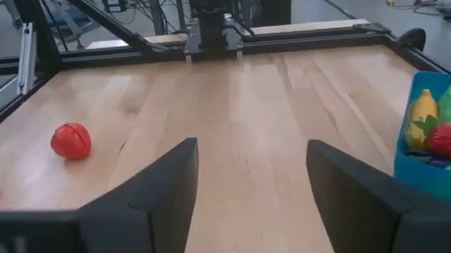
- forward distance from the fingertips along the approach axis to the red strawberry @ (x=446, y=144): 15.5 cm.
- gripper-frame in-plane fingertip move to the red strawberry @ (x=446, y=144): 20.1 cm right; 7.5 cm down.
